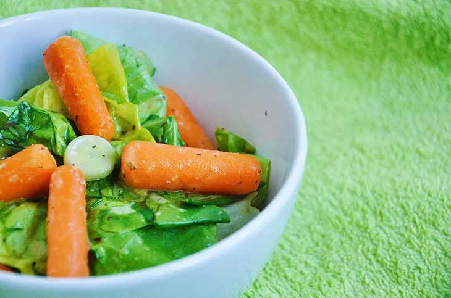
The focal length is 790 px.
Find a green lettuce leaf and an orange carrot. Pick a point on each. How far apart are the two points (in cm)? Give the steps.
Green lettuce leaf: pixel (158, 204), depth: about 27.2 cm
Orange carrot: pixel (189, 169), depth: about 28.3 cm
Gap in the image plane: about 1.6 cm
Depth gap = 28.3 - 27.2 = 1.1 cm
Total distance = sqrt(gap in the image plane^2 + depth gap^2) = sqrt(1.6^2 + 1.1^2) = 1.9 cm
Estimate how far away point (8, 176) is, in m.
0.268
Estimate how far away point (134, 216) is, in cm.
26.1
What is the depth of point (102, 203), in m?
0.268
